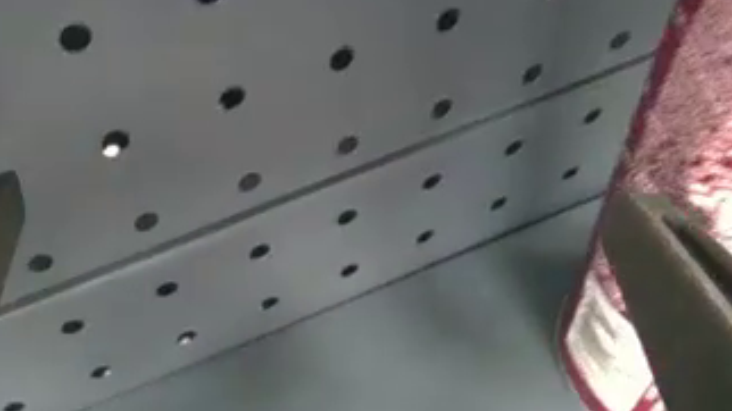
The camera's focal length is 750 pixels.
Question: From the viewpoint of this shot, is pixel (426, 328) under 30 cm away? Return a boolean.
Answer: True

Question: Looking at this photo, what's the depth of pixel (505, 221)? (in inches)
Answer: 9.2 in.

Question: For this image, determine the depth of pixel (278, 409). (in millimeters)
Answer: 199 mm.

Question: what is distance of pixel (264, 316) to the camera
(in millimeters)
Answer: 206 mm.

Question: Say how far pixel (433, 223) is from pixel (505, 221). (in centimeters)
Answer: 3.0 cm.

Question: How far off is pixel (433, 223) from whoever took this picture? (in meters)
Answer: 0.214 m.

